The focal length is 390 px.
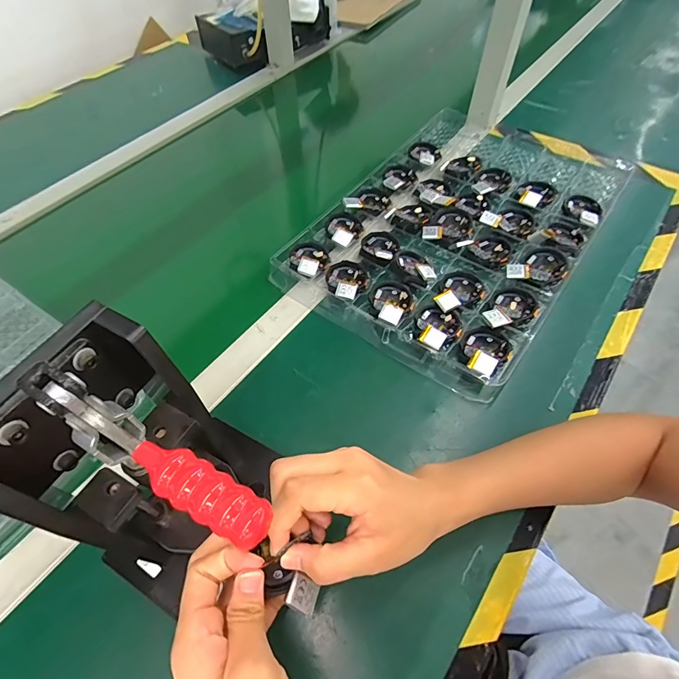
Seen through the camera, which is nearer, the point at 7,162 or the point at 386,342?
the point at 386,342

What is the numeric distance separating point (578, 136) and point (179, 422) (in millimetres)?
818

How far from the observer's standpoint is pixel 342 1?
1.045 metres

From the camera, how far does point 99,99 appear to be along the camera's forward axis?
31.68 inches

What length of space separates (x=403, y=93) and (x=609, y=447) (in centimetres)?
149.2

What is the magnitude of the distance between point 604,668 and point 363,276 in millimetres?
435

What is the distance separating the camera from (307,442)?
37.2 cm

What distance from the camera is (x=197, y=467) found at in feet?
0.522

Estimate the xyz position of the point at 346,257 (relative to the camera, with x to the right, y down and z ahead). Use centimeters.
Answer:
(0.8, -10.1, 49.9)

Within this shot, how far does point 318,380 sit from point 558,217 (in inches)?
15.09

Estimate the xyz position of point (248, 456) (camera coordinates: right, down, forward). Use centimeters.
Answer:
(-8.1, 10.4, 33.9)

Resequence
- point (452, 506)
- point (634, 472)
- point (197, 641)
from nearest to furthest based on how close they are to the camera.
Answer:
point (197, 641)
point (452, 506)
point (634, 472)

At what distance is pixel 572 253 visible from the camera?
0.490 meters

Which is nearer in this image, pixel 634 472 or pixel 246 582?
pixel 246 582

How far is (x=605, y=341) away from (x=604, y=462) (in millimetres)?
181

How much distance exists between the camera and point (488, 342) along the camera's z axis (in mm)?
424

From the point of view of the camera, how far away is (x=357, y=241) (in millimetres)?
506

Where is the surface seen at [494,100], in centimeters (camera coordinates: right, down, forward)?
(23.7, -36.6, 64.2)

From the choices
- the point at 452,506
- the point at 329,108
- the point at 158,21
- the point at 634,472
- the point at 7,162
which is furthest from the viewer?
the point at 158,21

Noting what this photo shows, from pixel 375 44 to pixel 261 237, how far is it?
2.814ft

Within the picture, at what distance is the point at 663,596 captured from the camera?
0.895m

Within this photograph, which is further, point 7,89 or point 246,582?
point 7,89

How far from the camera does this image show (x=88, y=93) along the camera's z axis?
0.823 metres
